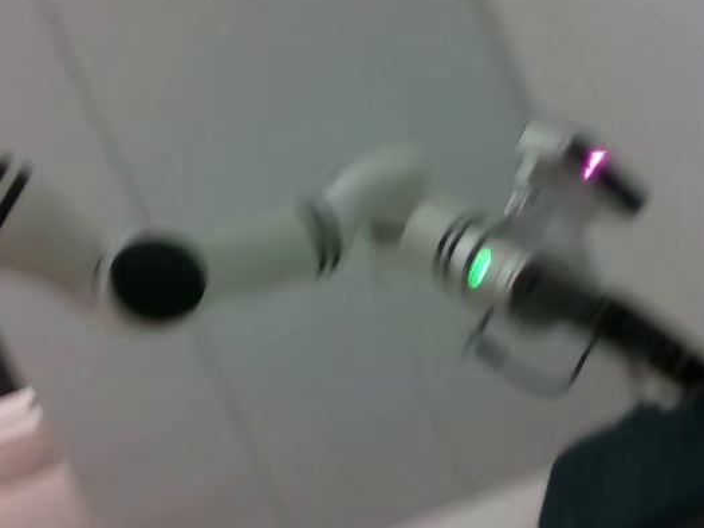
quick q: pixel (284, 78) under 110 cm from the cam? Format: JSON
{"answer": false}
